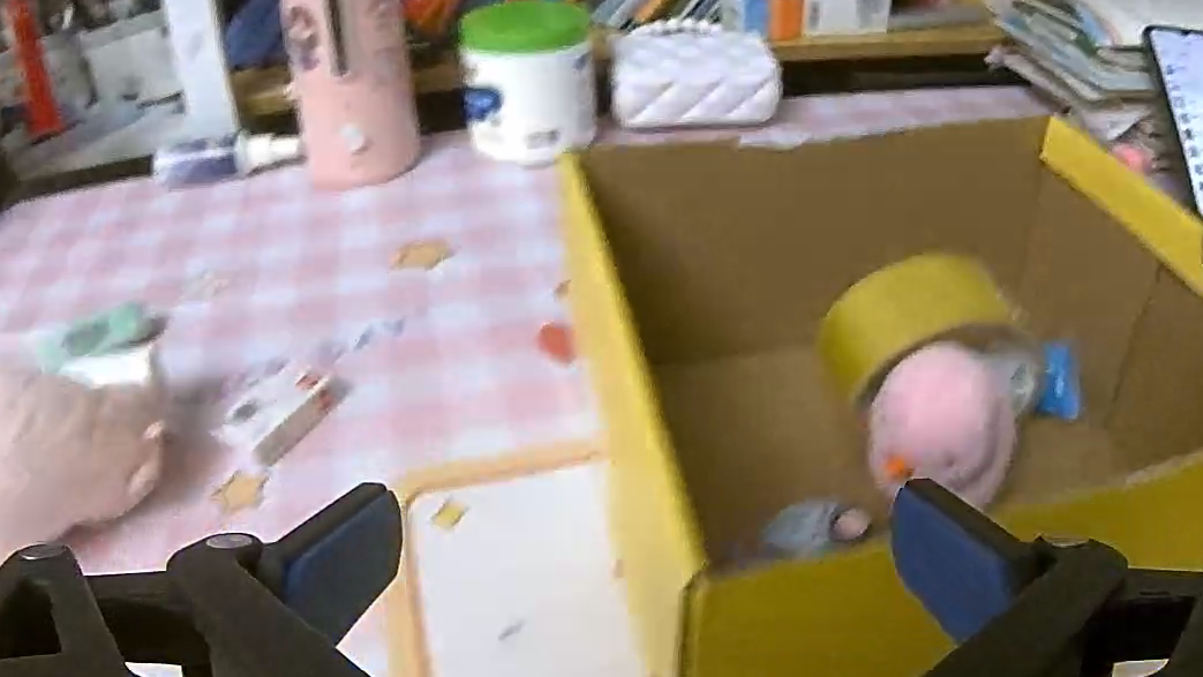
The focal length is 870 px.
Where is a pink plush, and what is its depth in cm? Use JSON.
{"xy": [944, 423], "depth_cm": 27.2}
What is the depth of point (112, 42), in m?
0.684
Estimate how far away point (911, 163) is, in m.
0.373
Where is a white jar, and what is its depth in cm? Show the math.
Location: (527, 53)
Opposite edges: (464, 88), (594, 76)
Span in pixels = sqrt((594 - 464)**2 + (88 - 76)**2) = 131 px
Actual span ~ 8.9 cm
Distance = focal length * actual span / span in pixels = 870 * 8.9 / 131 = 59.1 cm
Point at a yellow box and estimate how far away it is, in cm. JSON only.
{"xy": [706, 256], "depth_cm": 37.7}
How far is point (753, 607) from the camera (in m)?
0.177
